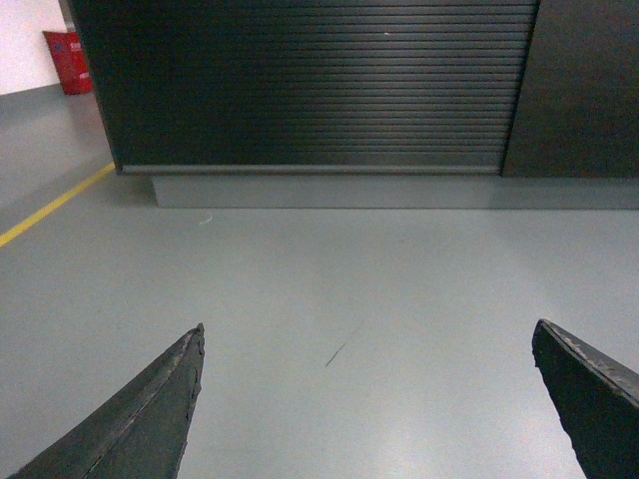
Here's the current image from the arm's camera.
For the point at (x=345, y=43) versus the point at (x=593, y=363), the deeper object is the point at (x=345, y=43).
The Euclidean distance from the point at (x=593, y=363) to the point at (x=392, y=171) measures 1.32 m.
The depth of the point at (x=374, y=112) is 1.27 m.
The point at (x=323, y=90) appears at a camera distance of 1.25 m.
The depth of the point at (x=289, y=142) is 1.34 m.
